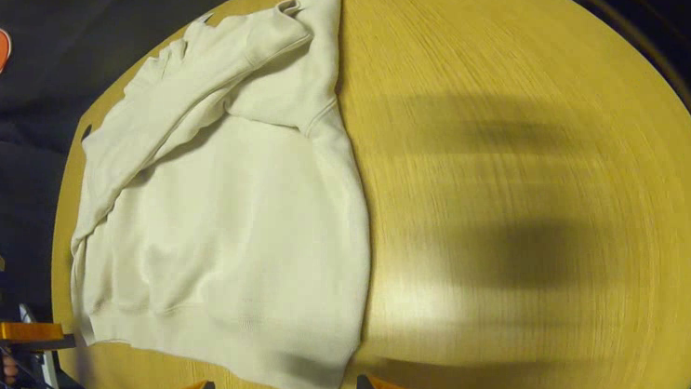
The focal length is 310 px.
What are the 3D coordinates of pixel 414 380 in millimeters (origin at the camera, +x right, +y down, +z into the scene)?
(47, 116, 139)

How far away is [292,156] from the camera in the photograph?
0.216 m

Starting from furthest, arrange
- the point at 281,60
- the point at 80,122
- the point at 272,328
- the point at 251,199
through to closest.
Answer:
the point at 80,122
the point at 281,60
the point at 251,199
the point at 272,328

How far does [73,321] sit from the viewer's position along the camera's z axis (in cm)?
31.8

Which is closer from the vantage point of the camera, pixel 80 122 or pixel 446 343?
pixel 446 343

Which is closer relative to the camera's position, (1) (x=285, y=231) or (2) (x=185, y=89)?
(1) (x=285, y=231)

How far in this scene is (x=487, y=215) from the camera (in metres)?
0.159

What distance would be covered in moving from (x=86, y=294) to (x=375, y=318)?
1.399 feet

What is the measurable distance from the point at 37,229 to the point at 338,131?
1.183 m

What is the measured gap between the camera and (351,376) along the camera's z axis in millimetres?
152

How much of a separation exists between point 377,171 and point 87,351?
0.520 meters

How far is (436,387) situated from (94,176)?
47.4 centimetres

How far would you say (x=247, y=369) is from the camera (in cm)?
16.9

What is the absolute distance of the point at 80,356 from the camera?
0.942 ft

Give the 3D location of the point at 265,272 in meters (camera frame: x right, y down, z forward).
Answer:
(-0.054, 0.059, 0.190)

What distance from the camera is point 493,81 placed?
0.183 metres

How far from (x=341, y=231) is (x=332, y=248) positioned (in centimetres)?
1.3

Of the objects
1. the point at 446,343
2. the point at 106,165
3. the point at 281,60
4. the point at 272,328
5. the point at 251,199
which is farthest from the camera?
the point at 106,165

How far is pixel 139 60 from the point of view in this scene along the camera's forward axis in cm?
50.5

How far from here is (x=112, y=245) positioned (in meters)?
0.272

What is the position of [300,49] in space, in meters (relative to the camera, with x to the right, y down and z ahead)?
(-0.031, -0.150, 0.238)

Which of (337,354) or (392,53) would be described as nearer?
(337,354)

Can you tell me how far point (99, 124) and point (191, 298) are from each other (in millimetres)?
559
